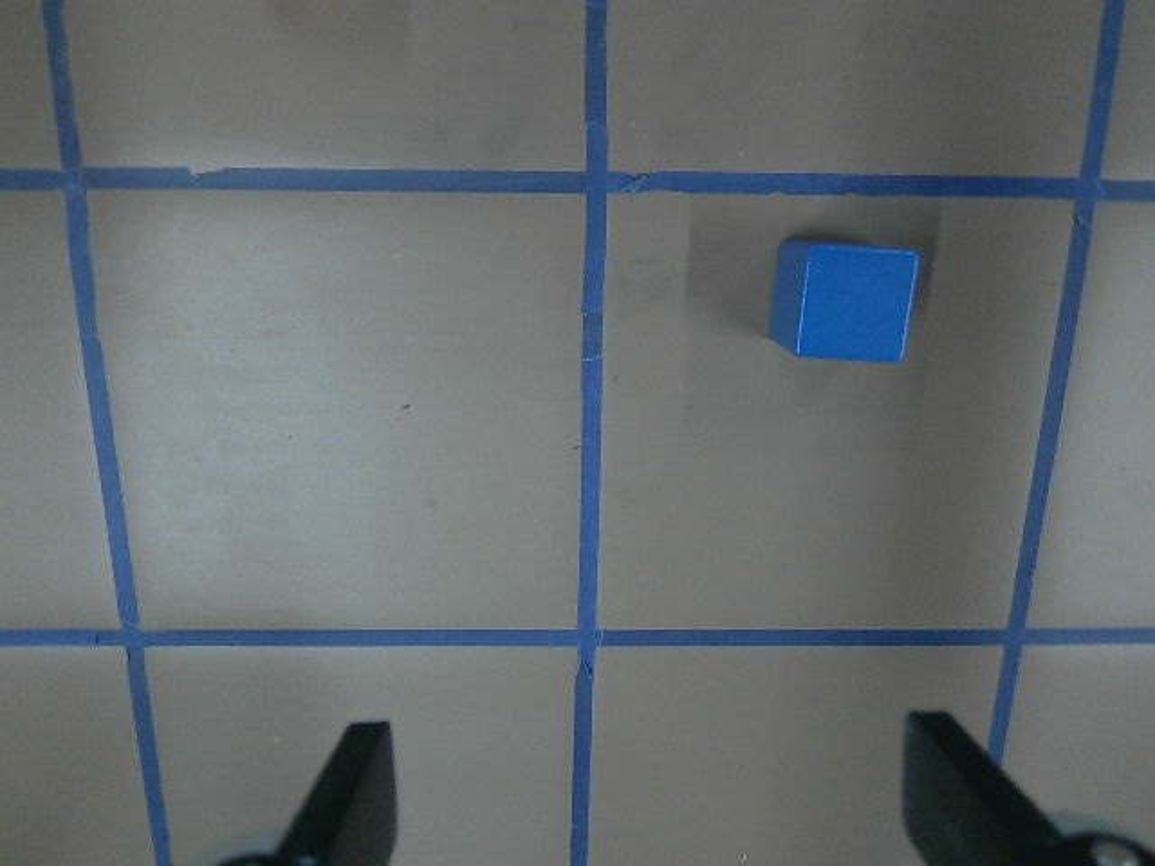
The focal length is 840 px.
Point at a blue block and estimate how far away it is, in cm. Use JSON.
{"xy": [843, 296], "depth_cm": 36.7}
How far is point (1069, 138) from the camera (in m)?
0.40
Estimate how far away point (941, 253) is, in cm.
41.3
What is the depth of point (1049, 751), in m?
0.49
